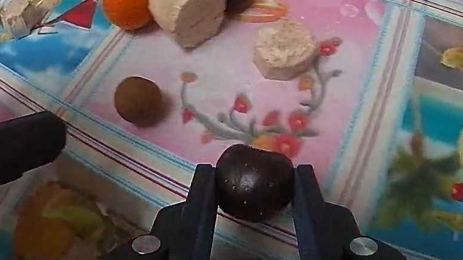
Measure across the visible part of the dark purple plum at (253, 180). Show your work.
Real size ≈ 2.4 cm
Edges: (245, 220), (261, 149)
Size in pixels = √((261 − 245)² + (220 − 149)²) = 73 px
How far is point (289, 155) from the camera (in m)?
0.150
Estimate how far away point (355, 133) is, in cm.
15.2
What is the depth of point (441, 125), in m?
0.149
